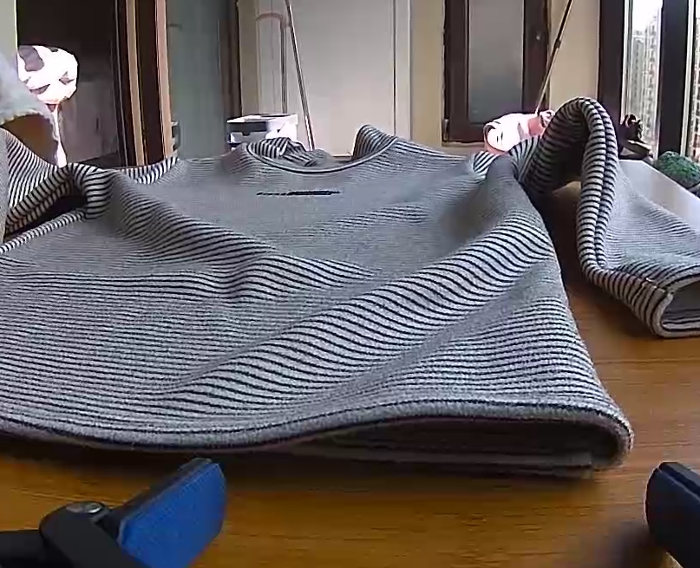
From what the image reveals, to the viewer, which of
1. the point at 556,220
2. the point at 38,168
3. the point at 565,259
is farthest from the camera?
the point at 38,168

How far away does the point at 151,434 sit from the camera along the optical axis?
16.9cm

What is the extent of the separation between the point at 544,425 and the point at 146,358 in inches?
5.45

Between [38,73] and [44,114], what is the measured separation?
1628mm

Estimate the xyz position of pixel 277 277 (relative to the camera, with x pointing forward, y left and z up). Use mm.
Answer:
(277, 31, 3)

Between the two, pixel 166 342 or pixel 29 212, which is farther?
pixel 29 212

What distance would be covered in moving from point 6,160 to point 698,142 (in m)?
1.866

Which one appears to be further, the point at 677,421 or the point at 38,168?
the point at 38,168

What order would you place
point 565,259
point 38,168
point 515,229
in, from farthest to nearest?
point 38,168 → point 565,259 → point 515,229

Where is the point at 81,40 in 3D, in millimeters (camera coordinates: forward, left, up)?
(2069, 981, 870)

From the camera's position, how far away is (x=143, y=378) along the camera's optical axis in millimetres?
209

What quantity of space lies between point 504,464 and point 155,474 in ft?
0.313

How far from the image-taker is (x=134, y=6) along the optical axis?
1665mm

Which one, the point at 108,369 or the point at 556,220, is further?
the point at 556,220

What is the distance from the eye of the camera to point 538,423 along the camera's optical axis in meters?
0.159

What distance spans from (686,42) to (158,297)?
197.5 cm

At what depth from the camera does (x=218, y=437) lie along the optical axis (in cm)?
16.4

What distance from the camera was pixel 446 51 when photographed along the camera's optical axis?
2539 millimetres

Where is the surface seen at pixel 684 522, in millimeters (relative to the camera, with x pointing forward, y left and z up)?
(102, -61, -44)

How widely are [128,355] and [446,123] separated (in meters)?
2.563

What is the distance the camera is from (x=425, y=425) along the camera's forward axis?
16.6cm

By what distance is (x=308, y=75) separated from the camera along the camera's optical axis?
2568 millimetres

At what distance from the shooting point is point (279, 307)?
0.262 metres
